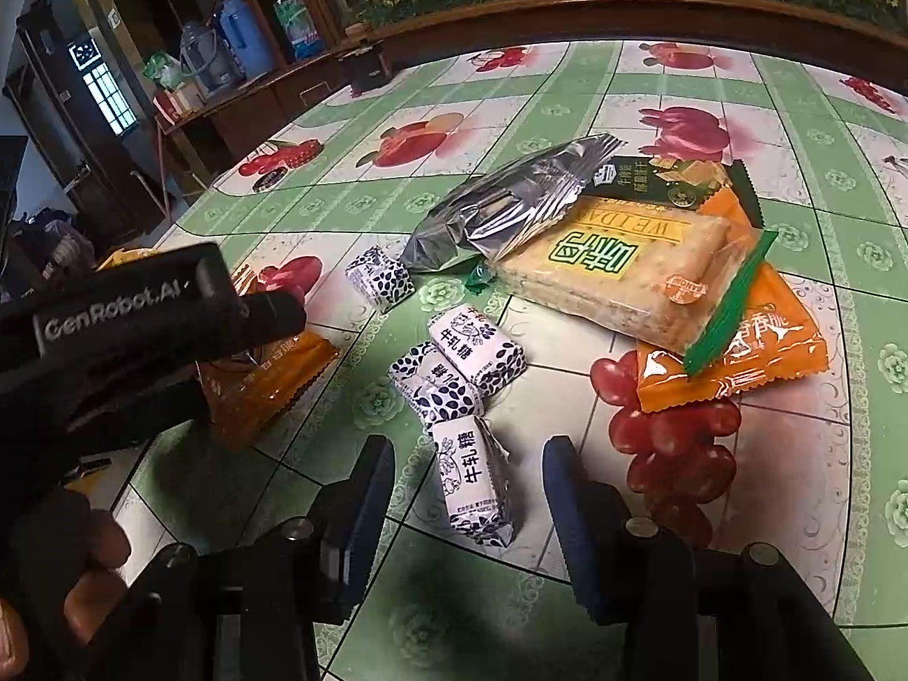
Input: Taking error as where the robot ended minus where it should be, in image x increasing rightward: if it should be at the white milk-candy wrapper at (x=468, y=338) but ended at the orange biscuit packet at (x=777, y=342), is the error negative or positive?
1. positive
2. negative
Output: 1. positive
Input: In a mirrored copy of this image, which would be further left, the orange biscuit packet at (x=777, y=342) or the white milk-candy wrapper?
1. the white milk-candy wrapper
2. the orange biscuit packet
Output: 2. the orange biscuit packet
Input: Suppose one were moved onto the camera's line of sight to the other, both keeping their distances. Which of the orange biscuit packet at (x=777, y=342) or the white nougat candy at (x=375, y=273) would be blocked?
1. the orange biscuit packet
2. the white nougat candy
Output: 2. the white nougat candy
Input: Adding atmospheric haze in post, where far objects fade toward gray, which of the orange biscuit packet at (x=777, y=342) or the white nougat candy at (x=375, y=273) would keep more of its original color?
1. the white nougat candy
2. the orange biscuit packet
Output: 2. the orange biscuit packet
